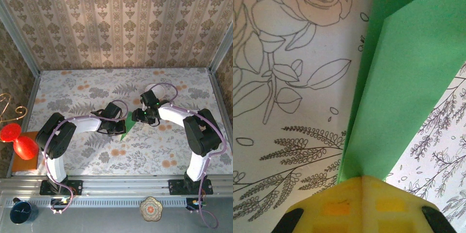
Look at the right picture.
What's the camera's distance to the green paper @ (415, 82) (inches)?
3.3 inches
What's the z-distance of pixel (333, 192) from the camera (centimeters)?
7.5 centimeters
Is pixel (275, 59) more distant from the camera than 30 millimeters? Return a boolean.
true
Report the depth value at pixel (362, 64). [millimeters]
82 millimeters
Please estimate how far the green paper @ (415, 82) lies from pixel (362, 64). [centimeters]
2.6 centimeters
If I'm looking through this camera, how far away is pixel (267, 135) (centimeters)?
7.1 centimeters
